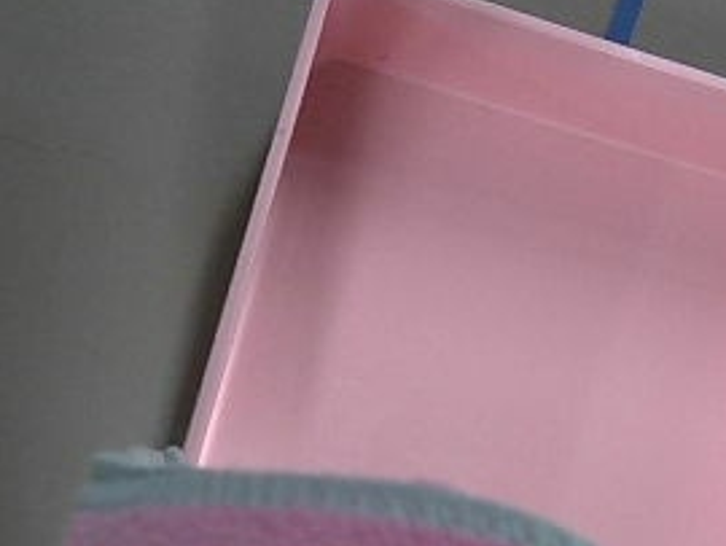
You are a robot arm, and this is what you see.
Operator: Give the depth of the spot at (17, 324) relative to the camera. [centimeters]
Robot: The camera sees the spot at (17, 324) at a depth of 44.7 centimeters.
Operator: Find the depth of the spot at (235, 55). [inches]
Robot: From the viewpoint of this photo, the spot at (235, 55) is 17.9 inches away.
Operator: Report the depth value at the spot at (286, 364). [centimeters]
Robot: The range from the camera to the spot at (286, 364) is 45.8 centimeters.
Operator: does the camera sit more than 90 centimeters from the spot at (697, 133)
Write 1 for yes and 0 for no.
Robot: 0
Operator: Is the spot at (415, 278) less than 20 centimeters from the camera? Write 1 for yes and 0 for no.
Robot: 0
